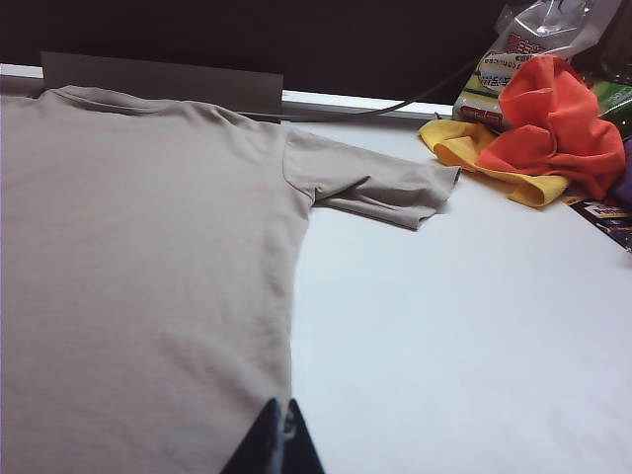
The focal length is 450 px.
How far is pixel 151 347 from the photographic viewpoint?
0.291 m

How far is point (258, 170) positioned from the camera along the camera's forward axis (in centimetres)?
52.7

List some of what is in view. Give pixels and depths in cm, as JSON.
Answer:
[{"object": "yellow cloth", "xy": [534, 190], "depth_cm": 53.9}, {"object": "orange cloth", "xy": [553, 118], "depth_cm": 57.3}]

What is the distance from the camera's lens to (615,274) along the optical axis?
0.427m

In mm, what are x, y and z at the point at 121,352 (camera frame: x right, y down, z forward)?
(-126, 74, 285)

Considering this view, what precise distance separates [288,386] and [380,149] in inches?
17.50

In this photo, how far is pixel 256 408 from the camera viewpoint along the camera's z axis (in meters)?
0.261

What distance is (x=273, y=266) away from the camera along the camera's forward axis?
37.3cm

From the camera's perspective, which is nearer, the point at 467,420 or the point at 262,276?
the point at 467,420

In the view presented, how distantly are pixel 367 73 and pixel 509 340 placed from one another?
1.819 ft

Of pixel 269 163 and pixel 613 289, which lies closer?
pixel 613 289

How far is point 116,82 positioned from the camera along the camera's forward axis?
2.305ft

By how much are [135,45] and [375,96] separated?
1.297ft

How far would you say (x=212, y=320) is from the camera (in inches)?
12.45

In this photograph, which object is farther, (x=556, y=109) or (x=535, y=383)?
(x=556, y=109)

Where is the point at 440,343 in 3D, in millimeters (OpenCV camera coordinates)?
(86, 77, 324)

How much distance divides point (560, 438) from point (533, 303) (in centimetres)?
13.0

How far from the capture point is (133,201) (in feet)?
1.447
